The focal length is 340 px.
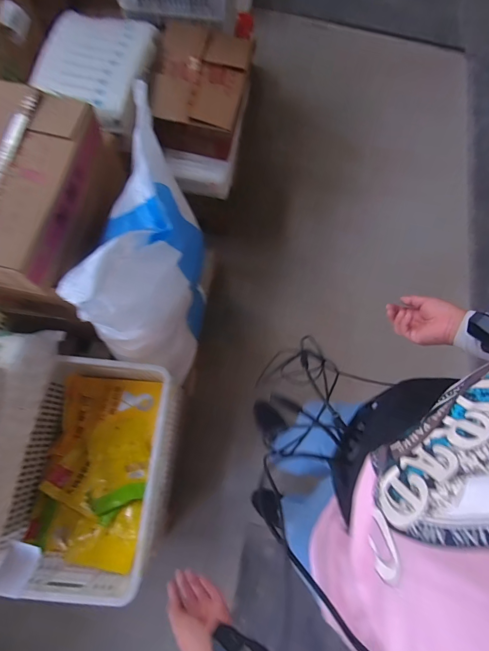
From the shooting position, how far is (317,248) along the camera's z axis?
6.394ft

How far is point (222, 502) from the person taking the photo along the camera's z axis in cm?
121.4

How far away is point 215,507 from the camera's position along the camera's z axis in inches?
47.36

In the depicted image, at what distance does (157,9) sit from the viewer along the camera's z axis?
1.169 metres

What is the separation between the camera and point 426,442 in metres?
0.257

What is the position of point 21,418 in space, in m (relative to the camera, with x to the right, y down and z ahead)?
(-0.518, 0.216, 0.798)

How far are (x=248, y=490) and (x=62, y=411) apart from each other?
695 millimetres

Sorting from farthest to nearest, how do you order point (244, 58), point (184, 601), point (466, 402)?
point (244, 58) > point (184, 601) > point (466, 402)

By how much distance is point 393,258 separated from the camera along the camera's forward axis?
6.439ft

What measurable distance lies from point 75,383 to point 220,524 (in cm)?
68.1

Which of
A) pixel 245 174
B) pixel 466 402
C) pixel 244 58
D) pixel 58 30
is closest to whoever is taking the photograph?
pixel 466 402

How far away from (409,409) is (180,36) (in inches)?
56.39

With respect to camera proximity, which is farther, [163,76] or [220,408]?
[220,408]

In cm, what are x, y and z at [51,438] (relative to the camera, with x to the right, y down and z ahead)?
(-54.1, 31.8, 96.4)

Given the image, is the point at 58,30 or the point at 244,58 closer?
the point at 58,30

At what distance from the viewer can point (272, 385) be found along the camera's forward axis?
899mm

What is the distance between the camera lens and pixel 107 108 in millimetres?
937

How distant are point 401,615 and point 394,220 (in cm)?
205.8

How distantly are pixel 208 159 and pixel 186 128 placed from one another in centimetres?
12.9

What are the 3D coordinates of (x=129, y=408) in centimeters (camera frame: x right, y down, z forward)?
(-35.0, 25.1, 104.4)

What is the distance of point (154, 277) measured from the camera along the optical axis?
682 millimetres

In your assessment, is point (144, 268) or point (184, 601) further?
point (144, 268)

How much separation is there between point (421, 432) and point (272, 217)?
1.717 meters
